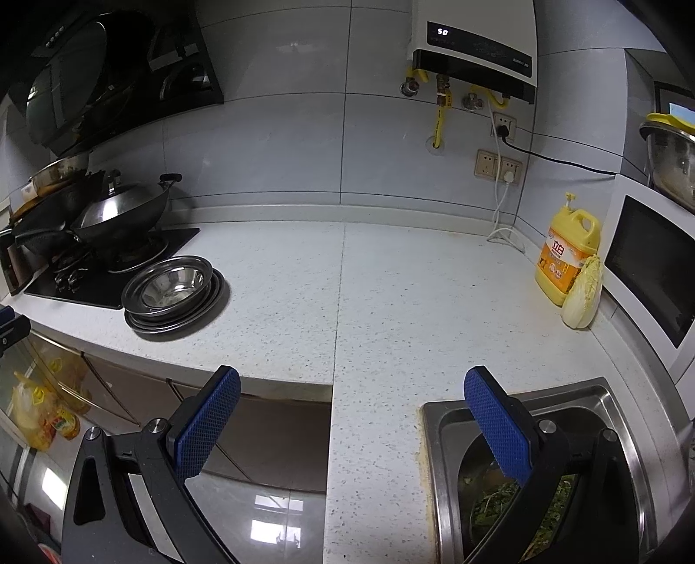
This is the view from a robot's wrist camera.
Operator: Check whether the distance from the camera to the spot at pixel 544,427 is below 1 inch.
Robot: no
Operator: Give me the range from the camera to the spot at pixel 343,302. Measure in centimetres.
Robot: 46.5 centimetres
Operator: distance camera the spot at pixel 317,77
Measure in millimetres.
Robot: 555 millimetres
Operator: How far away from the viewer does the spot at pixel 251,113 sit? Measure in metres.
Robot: 0.607 metres
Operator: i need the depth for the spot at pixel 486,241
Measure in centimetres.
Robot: 76.2 centimetres
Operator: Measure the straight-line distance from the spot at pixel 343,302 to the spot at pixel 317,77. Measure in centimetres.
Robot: 62.1 centimetres
